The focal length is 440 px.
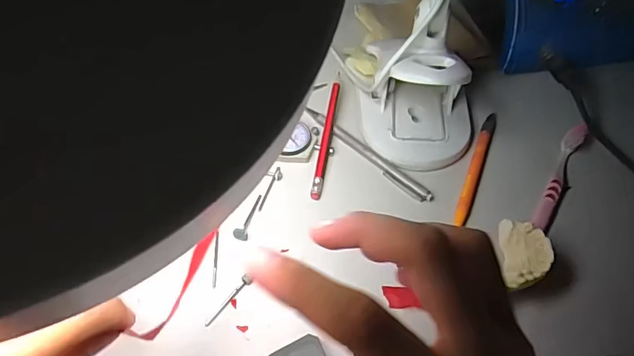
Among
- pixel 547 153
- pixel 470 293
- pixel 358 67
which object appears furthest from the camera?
pixel 358 67

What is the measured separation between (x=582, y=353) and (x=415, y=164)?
17.3 centimetres

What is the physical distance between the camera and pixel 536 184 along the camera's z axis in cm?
35.1

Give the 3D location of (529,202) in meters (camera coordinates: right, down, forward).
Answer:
(0.165, 0.019, 0.341)

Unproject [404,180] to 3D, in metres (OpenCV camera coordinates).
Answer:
(0.070, 0.002, 0.352)

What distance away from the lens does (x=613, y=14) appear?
41.5 cm

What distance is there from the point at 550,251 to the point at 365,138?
0.163 meters

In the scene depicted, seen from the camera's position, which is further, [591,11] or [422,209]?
[591,11]

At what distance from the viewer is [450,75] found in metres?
0.320

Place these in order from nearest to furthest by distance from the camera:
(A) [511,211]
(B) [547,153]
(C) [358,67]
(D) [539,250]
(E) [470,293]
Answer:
(E) [470,293] → (D) [539,250] → (A) [511,211] → (B) [547,153] → (C) [358,67]

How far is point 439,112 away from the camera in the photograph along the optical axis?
0.383m

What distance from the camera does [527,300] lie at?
306mm

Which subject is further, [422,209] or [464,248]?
[422,209]

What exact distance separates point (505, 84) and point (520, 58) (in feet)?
0.088

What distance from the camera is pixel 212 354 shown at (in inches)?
10.75

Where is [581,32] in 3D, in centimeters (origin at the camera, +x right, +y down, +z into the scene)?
(24.8, -13.6, 41.5)

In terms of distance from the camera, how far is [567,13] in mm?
409

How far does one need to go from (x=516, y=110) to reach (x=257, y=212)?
0.839 feet

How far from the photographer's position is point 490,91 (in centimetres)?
42.3

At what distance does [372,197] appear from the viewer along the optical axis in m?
0.349

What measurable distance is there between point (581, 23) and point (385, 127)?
217mm

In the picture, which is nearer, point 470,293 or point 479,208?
point 470,293

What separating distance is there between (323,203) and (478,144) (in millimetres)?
143
